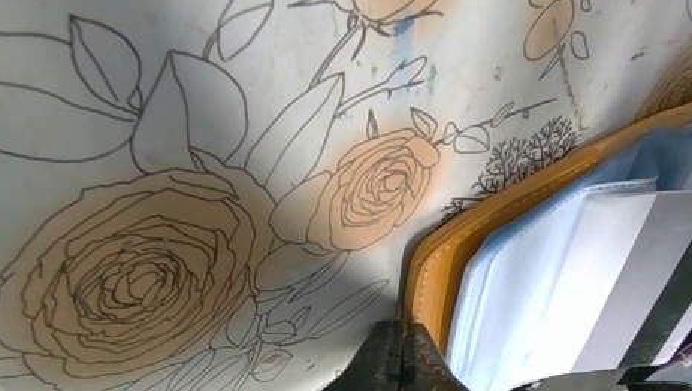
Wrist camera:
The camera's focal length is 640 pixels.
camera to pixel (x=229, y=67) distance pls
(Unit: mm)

81 mm.

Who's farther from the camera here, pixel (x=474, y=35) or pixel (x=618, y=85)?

Pixel (x=618, y=85).

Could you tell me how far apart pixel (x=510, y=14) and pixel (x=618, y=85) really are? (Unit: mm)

53 mm.

